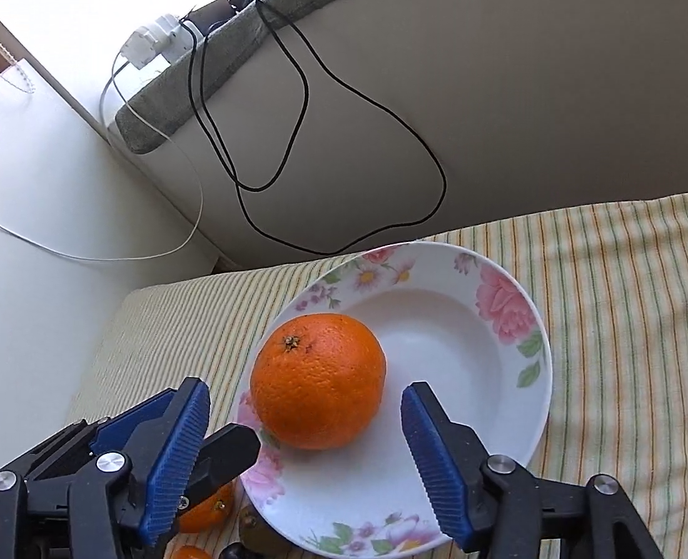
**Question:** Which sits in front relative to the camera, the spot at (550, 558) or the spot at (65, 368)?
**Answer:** the spot at (550, 558)

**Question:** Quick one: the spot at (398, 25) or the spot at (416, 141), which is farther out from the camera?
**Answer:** the spot at (416, 141)

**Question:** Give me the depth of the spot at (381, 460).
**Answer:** ~7 in

